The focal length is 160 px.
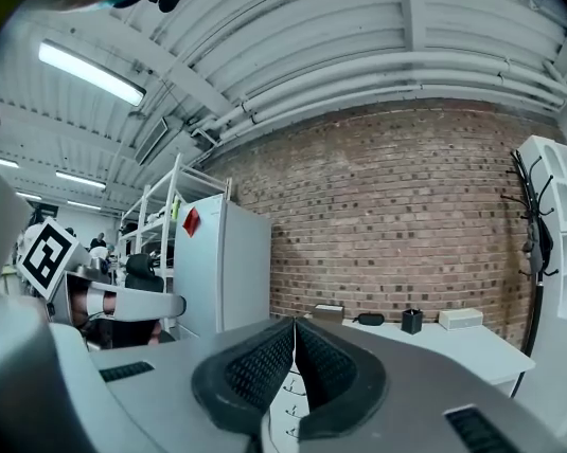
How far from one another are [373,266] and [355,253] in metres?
0.151

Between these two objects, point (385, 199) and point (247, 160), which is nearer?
point (385, 199)

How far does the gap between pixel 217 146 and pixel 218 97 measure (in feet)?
1.858

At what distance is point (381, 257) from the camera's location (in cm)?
94.7

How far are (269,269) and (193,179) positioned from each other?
108.5 cm

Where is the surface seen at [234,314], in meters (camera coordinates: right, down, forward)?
(-0.300, 0.528, 0.863)

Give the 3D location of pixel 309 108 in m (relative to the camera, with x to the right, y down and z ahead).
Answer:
(0.223, -1.069, 1.266)

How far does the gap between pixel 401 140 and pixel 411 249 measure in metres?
0.852

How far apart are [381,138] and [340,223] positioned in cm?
79.3

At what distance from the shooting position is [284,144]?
5.033 ft

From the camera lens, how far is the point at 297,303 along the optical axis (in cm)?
116.7

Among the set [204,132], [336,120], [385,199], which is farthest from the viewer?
[204,132]

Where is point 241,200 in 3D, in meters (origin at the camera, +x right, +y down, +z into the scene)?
(-0.447, -0.276, 1.664)

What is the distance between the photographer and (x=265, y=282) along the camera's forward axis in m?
1.187

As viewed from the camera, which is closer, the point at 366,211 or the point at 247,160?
the point at 366,211

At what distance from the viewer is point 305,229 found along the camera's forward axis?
1.253 m

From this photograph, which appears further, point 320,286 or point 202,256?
point 320,286

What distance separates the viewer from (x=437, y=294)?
71.3 cm

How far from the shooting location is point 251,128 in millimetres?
1527

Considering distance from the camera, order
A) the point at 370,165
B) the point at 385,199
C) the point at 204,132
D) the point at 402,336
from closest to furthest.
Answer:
the point at 402,336, the point at 385,199, the point at 370,165, the point at 204,132

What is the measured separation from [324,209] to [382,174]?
1.668ft

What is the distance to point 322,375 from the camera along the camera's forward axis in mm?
67

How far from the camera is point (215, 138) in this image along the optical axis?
177.5cm
